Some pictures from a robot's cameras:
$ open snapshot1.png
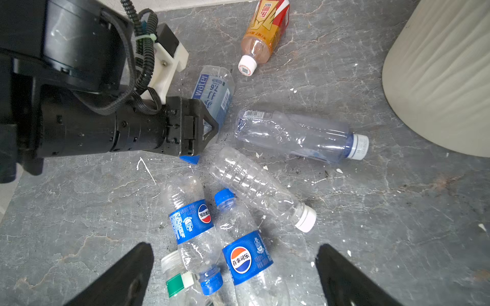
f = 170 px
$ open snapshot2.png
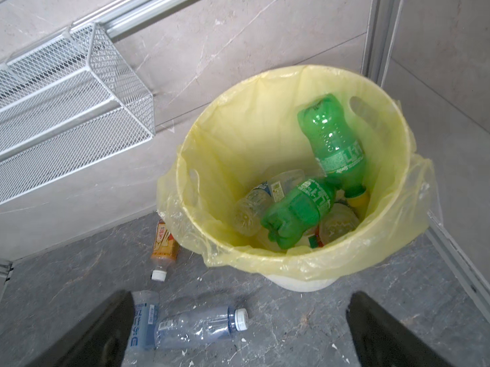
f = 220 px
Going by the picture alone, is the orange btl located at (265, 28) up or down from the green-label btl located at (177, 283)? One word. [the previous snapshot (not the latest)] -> up
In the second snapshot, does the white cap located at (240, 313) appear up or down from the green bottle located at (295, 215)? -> down
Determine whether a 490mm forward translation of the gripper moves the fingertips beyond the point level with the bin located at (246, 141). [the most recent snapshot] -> Yes
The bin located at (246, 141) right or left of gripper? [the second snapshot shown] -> right
